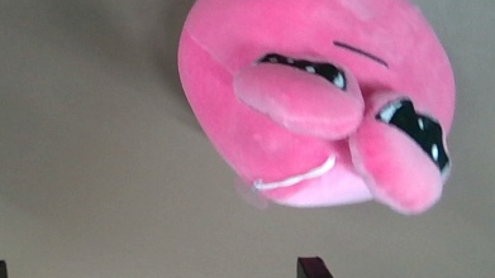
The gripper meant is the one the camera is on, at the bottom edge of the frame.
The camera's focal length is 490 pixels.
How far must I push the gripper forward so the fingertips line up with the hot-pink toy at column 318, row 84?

Approximately 6.3 centimeters

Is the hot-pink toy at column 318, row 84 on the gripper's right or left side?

Right

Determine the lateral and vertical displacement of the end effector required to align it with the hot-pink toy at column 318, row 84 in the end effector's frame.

7.1 centimeters right; 5.5 centimeters up

